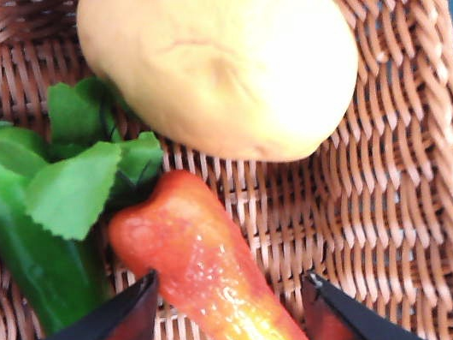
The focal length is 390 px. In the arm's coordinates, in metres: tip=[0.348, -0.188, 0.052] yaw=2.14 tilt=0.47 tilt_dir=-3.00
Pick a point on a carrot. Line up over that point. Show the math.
Carrot: at (217, 283)
Where the gripper would land: (214, 274)
Error right in the picture ≈ -0.005 m
Error up in the picture ≈ 0.001 m
Picture right, in the arm's axes = (cos(yaw), sin(yaw)) = (cos(2.14), sin(2.14)) = (-0.539, 0.842)
Picture up, in the arm's axes = (-sin(yaw), cos(yaw)) = (-0.842, -0.539)
Move = error right · picture right + error up · picture up = -0.005 · (-0.539, 0.842) + 0.001 · (-0.842, -0.539) = (0.002, -0.005) m
New position = tip + move = (0.348, -0.188) + (0.002, -0.005) = (0.350, -0.193) m
Length of the move = √(0.002² + (-0.005)²) = 0.005 m
Lined up to begin with (within 0.02 m)? 0.005 < 0.02, so yes
